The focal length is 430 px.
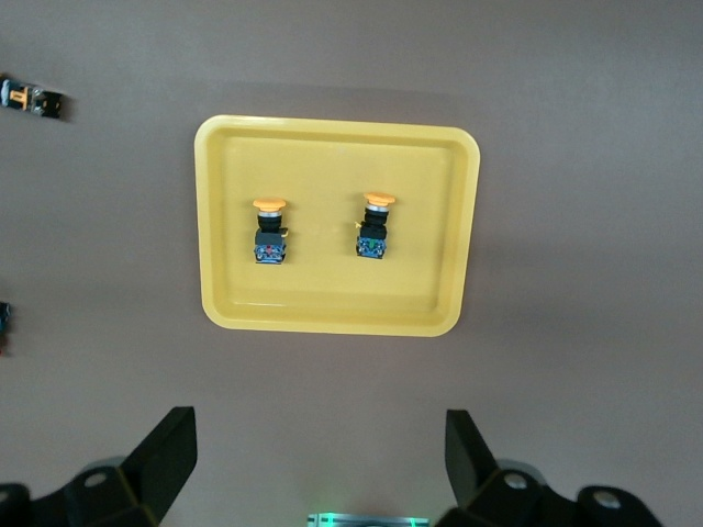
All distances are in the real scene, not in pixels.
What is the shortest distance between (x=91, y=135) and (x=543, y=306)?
61.9cm

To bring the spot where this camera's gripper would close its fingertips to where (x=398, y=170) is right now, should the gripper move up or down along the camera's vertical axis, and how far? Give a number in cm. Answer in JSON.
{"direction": "up", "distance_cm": 17.7}

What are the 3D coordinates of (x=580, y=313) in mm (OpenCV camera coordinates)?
(312, 67, 584)

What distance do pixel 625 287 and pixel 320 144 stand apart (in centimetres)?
45.1

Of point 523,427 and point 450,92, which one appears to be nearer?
point 450,92

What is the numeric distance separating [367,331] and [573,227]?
0.989 feet

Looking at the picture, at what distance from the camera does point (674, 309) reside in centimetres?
58.3

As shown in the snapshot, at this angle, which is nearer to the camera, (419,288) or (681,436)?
(419,288)

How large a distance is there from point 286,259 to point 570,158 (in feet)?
1.252

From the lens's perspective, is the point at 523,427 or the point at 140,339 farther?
the point at 523,427

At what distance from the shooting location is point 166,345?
0.589 metres

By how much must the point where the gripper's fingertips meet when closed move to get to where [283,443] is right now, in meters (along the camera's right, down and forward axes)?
(-0.095, 0.207, 0.471)

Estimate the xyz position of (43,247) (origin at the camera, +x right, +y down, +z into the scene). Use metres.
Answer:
(-0.404, -0.023, 0.547)

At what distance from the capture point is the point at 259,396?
61.3cm

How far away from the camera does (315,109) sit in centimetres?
50.7

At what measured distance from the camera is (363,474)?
0.652m

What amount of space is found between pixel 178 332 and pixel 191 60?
0.347m

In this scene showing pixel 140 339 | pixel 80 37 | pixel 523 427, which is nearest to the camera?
pixel 80 37

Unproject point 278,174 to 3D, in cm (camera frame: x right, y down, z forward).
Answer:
(-9.4, -11.3, 52.8)

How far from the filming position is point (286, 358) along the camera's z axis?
59.7 cm

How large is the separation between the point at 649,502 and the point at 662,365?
246 millimetres

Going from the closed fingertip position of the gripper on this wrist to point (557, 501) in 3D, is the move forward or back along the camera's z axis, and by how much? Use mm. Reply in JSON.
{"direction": "back", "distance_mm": 59}

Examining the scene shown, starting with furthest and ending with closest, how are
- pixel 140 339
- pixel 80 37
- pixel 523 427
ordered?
pixel 523 427 → pixel 140 339 → pixel 80 37

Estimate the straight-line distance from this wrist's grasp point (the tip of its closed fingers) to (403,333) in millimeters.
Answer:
409

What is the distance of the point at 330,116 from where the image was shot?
20.08 inches

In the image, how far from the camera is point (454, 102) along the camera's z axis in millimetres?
507

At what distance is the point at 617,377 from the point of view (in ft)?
2.006
